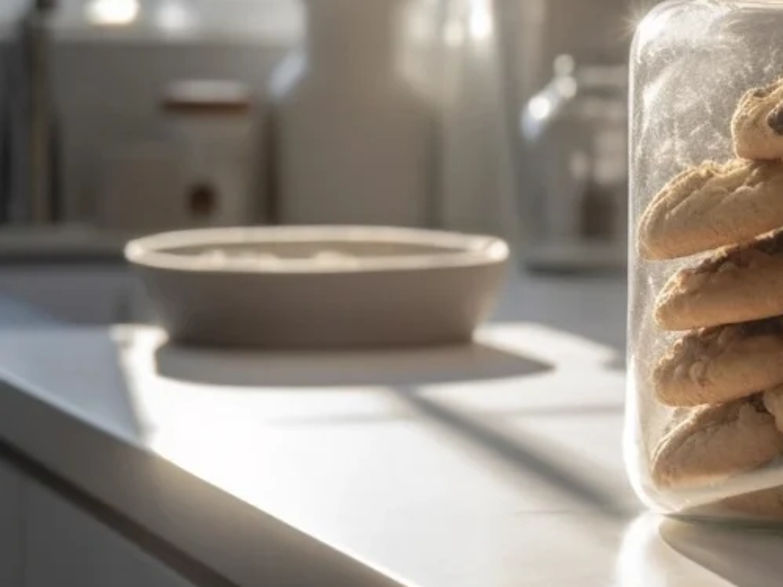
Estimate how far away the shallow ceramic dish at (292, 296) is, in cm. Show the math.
Edges: (135, 277), (505, 277)
True size ≈ 18.1 cm
Size in the image = 505 - 135 = 370 px
Focal length ≈ 3090 px
Depth = focal length * true size / size in the image = 3090 * 18.1 / 370 = 151.2 cm
